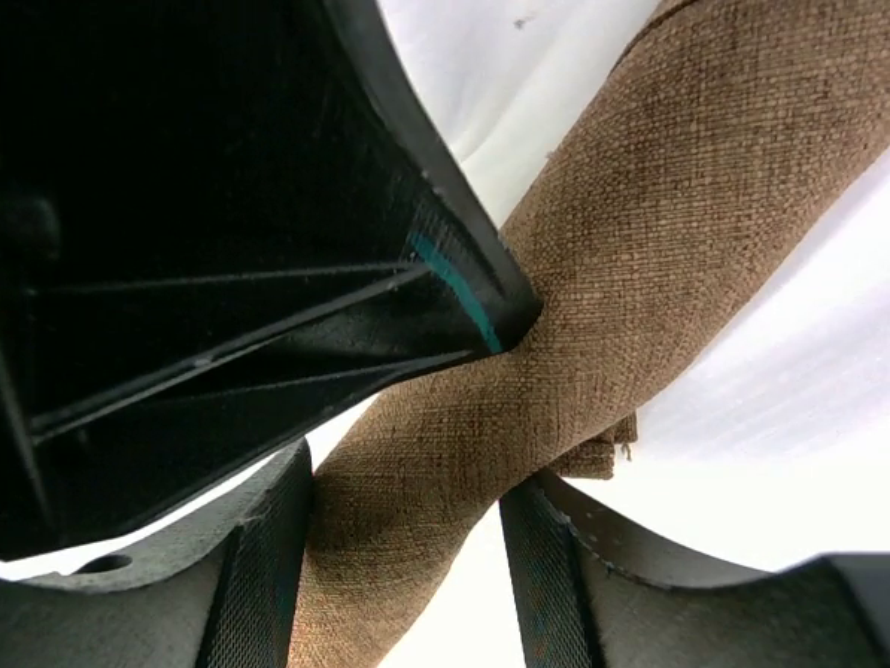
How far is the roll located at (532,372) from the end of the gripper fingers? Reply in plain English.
approx 54 millimeters

